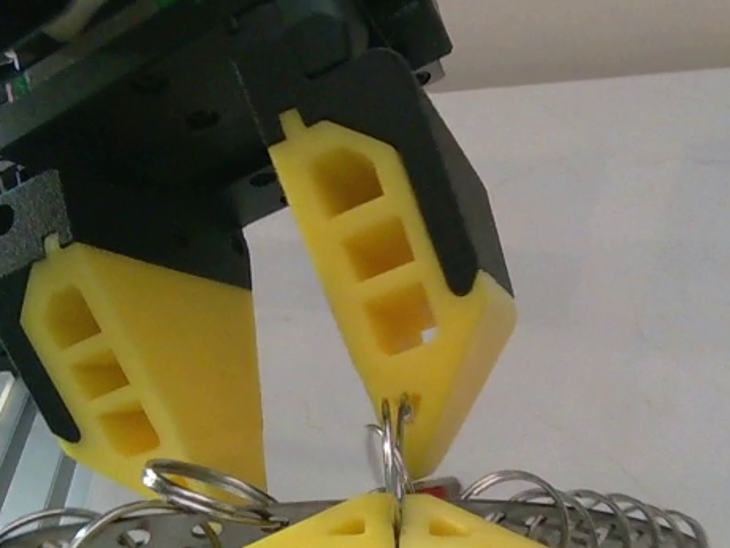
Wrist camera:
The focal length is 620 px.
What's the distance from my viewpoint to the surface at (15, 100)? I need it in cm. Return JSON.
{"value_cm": 11.8}
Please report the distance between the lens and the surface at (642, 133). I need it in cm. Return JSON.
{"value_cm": 54.8}
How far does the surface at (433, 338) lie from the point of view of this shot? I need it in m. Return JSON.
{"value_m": 0.104}
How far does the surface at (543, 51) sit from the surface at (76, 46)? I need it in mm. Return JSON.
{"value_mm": 667}
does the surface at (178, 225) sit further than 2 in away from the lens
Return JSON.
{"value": true}
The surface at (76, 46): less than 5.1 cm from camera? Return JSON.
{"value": false}
